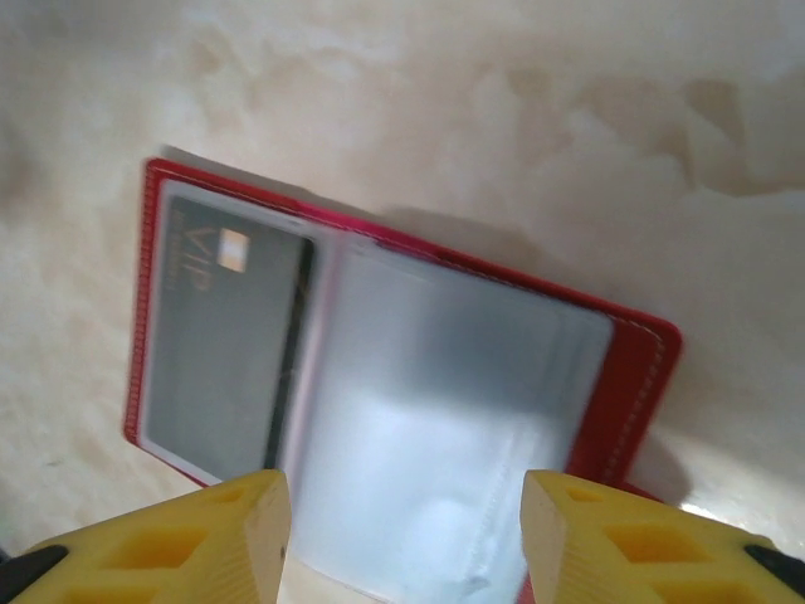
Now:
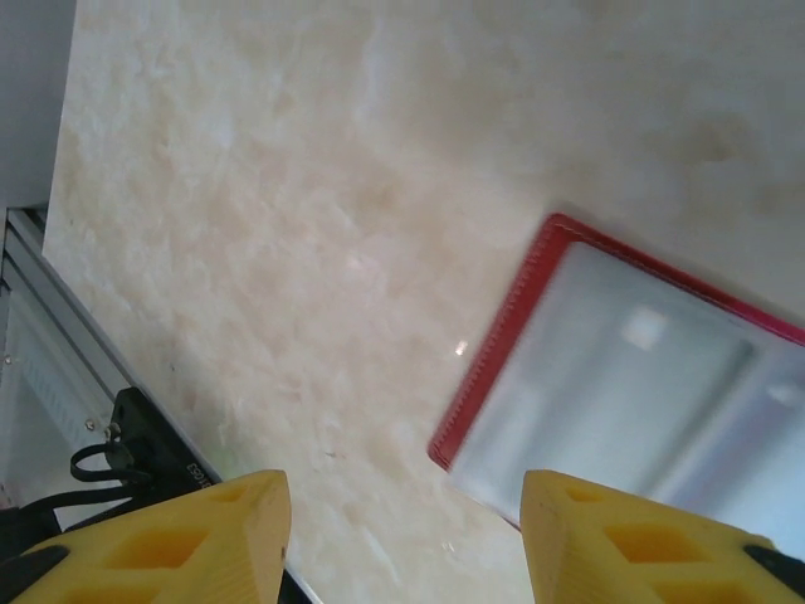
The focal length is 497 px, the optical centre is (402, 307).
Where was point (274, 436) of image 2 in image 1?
[5, 464]
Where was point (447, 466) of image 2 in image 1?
[134, 438]
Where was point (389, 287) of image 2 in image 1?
[43, 275]
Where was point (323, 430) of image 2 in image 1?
[39, 441]
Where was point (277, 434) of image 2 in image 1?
[7, 461]
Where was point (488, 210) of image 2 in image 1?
[87, 174]
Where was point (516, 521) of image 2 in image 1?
[195, 471]
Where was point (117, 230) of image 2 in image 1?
out of view
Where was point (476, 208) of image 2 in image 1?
[78, 174]
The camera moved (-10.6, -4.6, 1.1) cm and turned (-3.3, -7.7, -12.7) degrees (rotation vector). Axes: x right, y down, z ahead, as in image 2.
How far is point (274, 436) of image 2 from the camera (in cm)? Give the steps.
Match in image 1: (5, 464)
Lens distortion: small
Corrected for the turn = (5, 464) rotated by (3.3, 7.7, 12.7) degrees = (89, 346)
Disparity in x = 89 - 274 = -185 px
Pixels from centre = 89 - 402 = -313 px
Depth = (focal length · move right - pixels from centre · move ahead) / disparity = (497 · (-10.6) - (-313) · 1.1) / (-185) = (-5268.2 - (-344.3)) / (-185) = -4923.9 / (-185) = 26.6 cm
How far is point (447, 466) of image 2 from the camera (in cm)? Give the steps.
Match in image 1: (134, 438)
Lens distortion: small
Corrected for the turn = (134, 438) rotated by (3.3, 7.7, 12.7) degrees = (199, 351)
Disparity in x = 199 - 447 = -248 px
Pixels from centre = 199 - 402 = -203 px
Depth = (focal length · move right - pixels from centre · move ahead) / disparity = (497 · (-10.6) - (-203) · 1.1) / (-248) = (-5268.2 - (-223.3)) / (-248) = -5044.9 / (-248) = 20.3 cm
